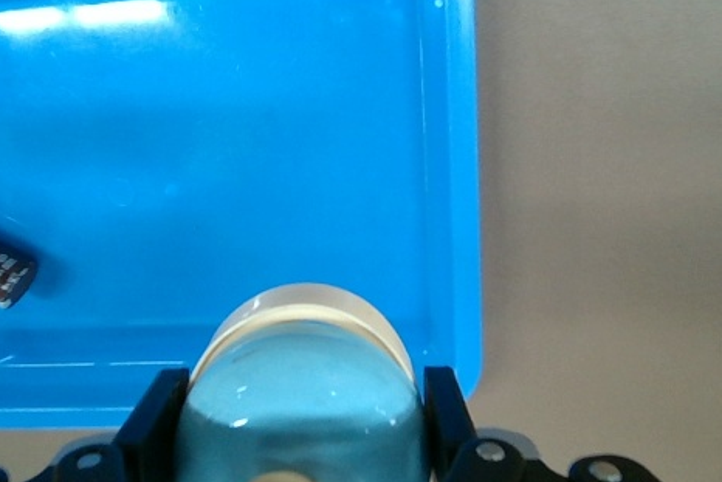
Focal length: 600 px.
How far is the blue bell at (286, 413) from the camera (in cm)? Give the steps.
Real span ~ 5.3 cm
Opposite edges: (182, 413), (423, 413)
Span in pixels = 423 - 182 = 241 px
Distance = focal length * real span / span in pixels = 600 * 5.3 / 241 = 13.2 cm
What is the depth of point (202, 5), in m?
0.31
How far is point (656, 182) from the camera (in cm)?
31.8
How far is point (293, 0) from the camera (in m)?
0.31
